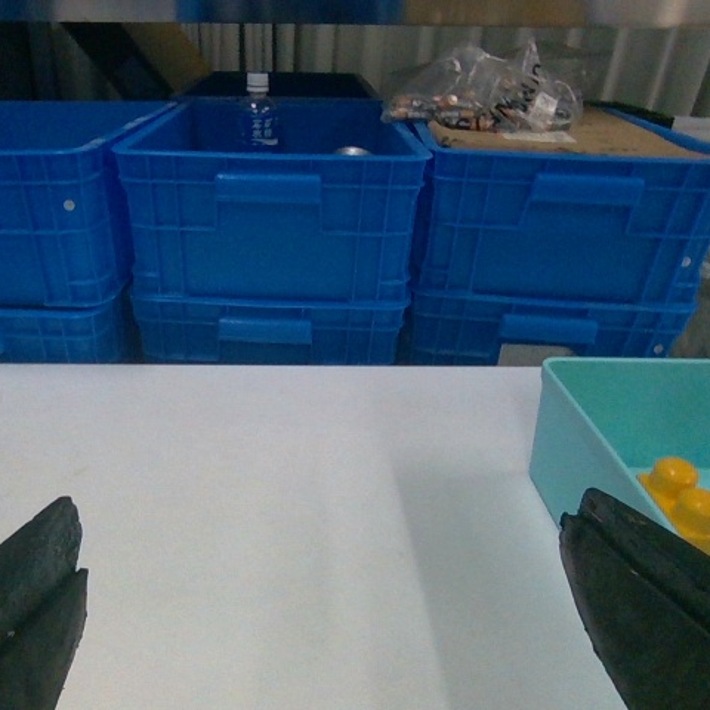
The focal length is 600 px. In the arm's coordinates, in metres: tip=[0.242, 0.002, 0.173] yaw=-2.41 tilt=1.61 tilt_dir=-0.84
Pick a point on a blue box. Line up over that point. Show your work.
Blue box: at (574, 429)
Spot straight below the gripper: below the image
Offset right in the image ≈ 0.188 m
Offset up in the image ≈ 0.250 m
Image right, in the arm's axes = (cos(yaw), sin(yaw)) = (cos(-2.41), sin(-2.41)) = (-0.744, -0.668)
Image up, in the arm's axes = (-sin(yaw), cos(yaw)) = (0.668, -0.744)
Move = offset right * image right + offset up * image up = 0.188 * (-0.744, -0.668) + 0.250 * (0.668, -0.744) = (0.027, -0.312) m
Target = tip + move = (0.242, 0.002) + (0.027, -0.312) = (0.269, -0.310) m
Length of the move = sqrt(0.027^2 + (-0.312)^2) = 0.313 m
Lined up already (within 0.02 m)? 0.313 >= 0.02, so no
